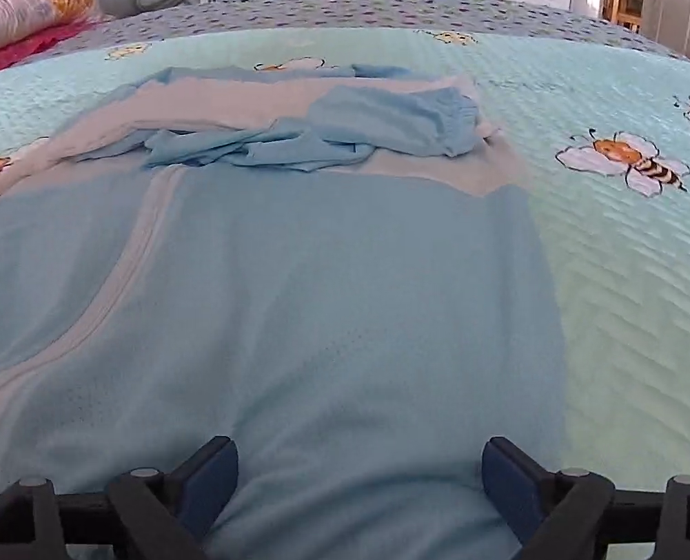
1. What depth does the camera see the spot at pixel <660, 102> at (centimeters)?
56.1 centimeters.
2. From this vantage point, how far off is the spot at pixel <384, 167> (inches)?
13.3 inches.
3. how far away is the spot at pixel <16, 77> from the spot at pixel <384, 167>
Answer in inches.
38.9 inches.
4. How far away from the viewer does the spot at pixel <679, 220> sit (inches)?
11.4 inches.
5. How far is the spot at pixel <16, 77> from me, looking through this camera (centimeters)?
88.2 centimeters.
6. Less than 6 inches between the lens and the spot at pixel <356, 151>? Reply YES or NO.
NO.
